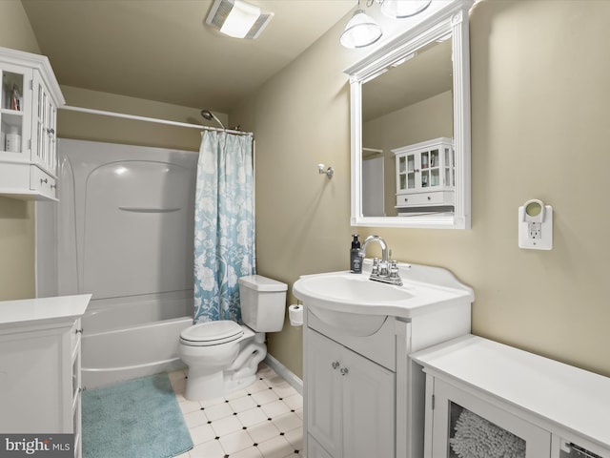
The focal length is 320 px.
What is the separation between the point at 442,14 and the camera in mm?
1287

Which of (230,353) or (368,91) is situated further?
(230,353)

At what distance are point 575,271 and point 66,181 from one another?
342cm

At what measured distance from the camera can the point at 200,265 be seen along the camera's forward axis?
263 centimetres

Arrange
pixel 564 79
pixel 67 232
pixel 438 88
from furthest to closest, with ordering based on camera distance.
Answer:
pixel 67 232, pixel 438 88, pixel 564 79

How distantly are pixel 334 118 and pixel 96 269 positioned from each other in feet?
8.18

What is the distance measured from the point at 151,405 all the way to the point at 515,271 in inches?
87.7

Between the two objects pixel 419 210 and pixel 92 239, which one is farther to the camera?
pixel 92 239

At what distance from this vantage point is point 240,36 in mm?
2016

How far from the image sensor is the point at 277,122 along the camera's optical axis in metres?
2.58

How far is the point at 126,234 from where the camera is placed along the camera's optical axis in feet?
9.93

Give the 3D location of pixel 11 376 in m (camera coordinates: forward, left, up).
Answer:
(1.09, 1.01, -0.51)

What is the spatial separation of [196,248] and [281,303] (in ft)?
2.80

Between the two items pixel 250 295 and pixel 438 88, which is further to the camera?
pixel 250 295

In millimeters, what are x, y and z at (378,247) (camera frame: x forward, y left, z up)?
(1708, -396, -100)

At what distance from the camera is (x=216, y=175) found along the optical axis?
270cm

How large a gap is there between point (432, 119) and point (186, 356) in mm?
2010

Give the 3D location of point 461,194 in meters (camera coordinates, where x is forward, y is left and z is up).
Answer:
(1.26, -0.62, 0.14)

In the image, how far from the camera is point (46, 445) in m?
1.16

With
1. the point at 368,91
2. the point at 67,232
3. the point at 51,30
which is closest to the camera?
the point at 368,91

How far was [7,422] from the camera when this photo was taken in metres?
1.10

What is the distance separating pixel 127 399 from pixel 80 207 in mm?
1687

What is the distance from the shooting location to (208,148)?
2.67m
